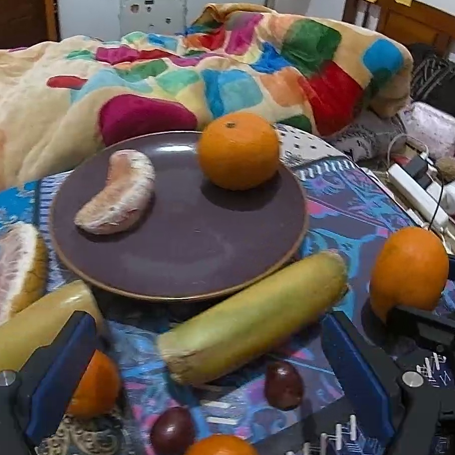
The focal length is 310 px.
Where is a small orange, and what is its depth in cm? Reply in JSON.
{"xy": [237, 148], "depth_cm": 21.6}
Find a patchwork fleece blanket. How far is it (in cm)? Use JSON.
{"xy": [1, 119], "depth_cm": 40.1}
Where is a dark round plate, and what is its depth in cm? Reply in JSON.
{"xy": [204, 241], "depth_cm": 21.3}
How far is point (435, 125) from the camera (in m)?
0.688
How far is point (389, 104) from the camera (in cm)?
62.8
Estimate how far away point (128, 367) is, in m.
0.152
